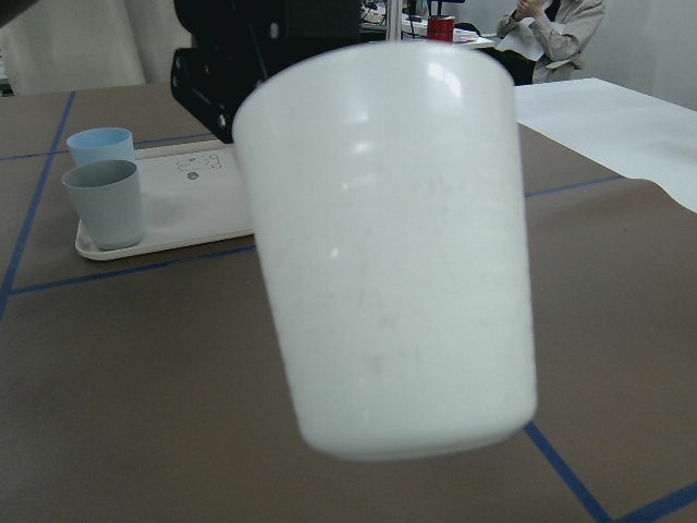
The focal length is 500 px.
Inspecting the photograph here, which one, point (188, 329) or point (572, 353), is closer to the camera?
point (572, 353)

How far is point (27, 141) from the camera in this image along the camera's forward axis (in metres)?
0.87

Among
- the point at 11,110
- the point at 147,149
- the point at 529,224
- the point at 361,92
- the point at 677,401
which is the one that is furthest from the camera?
the point at 11,110

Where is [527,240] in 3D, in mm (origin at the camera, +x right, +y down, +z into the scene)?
(208, -23, 589)

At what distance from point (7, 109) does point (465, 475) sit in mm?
1129

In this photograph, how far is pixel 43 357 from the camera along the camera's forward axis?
0.43 metres

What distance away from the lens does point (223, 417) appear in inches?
14.92

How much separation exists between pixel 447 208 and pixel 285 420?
294 millimetres

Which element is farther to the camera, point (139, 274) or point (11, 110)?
point (11, 110)

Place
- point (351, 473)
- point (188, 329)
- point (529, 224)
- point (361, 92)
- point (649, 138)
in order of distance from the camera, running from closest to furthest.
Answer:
point (361, 92) < point (351, 473) < point (188, 329) < point (529, 224) < point (649, 138)

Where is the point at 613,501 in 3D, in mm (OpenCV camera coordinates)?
(169, 155, 321)

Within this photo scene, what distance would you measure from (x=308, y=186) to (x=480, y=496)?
27.9 centimetres

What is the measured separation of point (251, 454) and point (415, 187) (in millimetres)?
290

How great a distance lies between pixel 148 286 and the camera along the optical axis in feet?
1.71

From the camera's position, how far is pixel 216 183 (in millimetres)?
719

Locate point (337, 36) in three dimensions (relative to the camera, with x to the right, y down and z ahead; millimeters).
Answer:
(-5, -87, 196)

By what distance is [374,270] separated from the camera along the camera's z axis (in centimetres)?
12.4

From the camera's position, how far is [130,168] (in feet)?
1.88

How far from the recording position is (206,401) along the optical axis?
392mm

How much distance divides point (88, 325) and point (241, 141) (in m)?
0.40

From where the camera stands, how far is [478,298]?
0.13 metres

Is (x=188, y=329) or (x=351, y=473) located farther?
(x=188, y=329)

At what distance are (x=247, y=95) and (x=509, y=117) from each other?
0.13 metres
